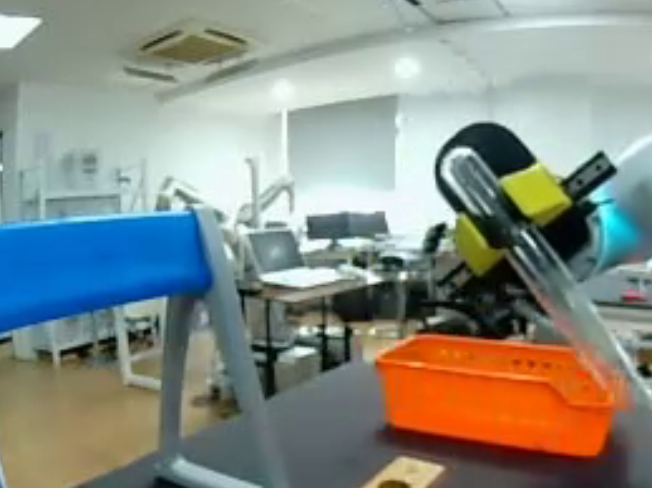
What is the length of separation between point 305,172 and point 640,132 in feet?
12.52

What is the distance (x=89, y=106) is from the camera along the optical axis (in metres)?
4.81

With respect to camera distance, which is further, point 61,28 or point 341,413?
point 61,28

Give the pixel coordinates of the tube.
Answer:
(575,318)

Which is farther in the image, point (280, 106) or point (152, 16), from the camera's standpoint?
point (280, 106)

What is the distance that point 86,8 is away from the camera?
3.17m

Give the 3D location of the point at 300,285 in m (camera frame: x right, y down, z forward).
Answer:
(-0.106, 0.176, 2.275)

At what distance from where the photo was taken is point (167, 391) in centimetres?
49.0

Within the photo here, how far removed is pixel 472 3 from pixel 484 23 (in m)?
0.29

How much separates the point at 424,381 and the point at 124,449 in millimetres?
2239

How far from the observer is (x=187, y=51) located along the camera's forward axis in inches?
168.29

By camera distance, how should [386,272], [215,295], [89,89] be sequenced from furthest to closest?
[89,89], [386,272], [215,295]

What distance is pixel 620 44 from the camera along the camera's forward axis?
11.962 feet

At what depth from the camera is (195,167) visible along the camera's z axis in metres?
5.78

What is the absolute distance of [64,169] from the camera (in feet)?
15.07

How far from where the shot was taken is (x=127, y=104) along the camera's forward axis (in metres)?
5.13

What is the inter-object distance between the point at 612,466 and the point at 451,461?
0.591ft

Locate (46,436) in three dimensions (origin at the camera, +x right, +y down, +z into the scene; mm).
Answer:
(-1560, 974, 2516)
